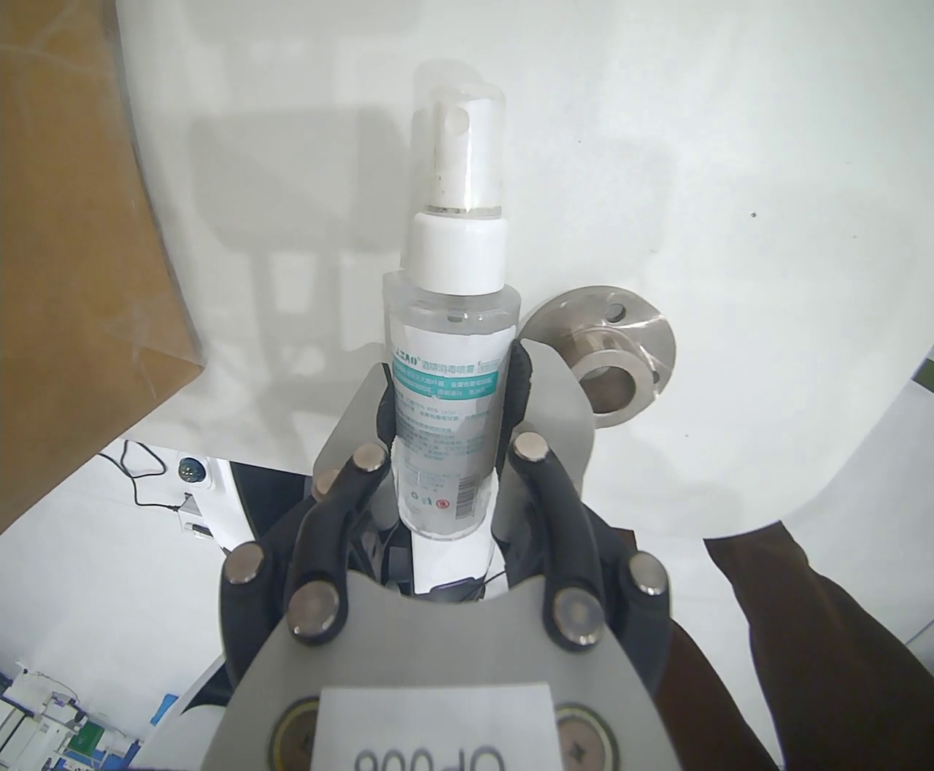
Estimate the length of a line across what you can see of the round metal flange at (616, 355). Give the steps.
True span ≈ 4.6 cm
Edges: (564, 294), (654, 399)
Apparent span = √((654 - 564)² + (399 - 294)²) = 138 px
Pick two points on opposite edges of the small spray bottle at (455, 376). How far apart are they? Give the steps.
True span ≈ 14.8 cm
Edges: (440, 89), (464, 535)
Apparent span = √((464 - 440)² + (535 - 89)²) = 447 px
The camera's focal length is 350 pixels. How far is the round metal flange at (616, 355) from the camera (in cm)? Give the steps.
Distance from the camera = focal length × true span / apparent span = 350 × 4.6 / 138 = 11.7 cm
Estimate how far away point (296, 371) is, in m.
0.151
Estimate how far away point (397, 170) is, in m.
0.109
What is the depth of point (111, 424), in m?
0.111
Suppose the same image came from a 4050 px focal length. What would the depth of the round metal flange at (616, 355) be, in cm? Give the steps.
Distance from the camera = focal length × true span / apparent span = 4050 × 4.6 / 138 = 135.0 cm
